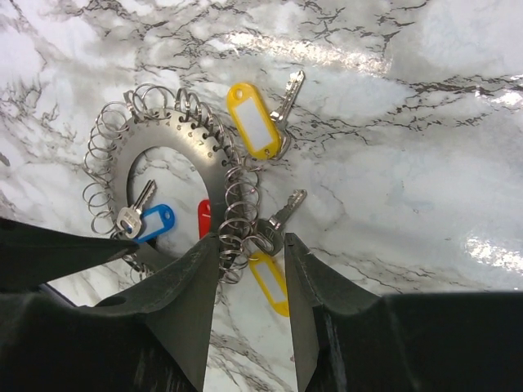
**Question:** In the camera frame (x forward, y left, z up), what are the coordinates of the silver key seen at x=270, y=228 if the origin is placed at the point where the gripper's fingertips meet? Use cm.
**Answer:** (6.3, -1.0, -0.1)

